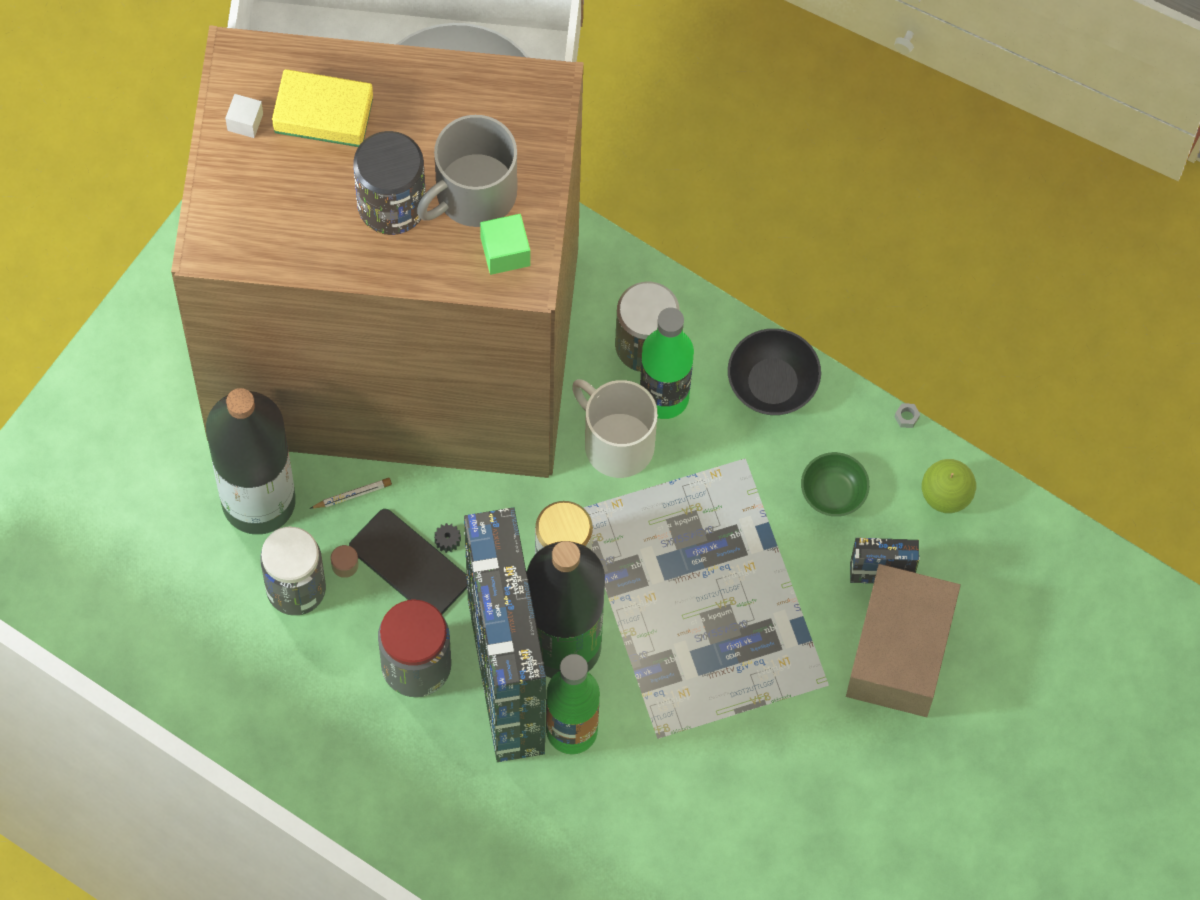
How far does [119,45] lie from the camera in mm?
5681

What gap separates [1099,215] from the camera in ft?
18.400

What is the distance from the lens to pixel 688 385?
456.7 cm

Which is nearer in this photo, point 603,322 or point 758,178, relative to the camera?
point 603,322

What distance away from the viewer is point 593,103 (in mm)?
5660

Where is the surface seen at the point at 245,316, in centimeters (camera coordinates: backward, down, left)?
(-423.2, -14.5, 38.6)

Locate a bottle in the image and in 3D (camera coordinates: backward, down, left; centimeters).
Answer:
[668,364], at (-448.4, -9.9, -7.9)

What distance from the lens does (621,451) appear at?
14.824 feet

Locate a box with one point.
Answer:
(883, 555)

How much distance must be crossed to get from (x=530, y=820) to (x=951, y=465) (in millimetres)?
646

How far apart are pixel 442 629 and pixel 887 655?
510 millimetres

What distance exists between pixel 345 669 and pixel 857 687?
593 millimetres

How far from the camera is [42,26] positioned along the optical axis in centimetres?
569.1

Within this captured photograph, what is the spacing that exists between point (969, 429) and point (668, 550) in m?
1.029

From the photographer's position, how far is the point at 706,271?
556.6 cm

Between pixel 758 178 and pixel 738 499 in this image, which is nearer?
pixel 738 499

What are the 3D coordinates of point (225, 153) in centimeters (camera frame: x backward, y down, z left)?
(-419.9, -32.0, 40.5)

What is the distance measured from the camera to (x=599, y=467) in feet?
15.053
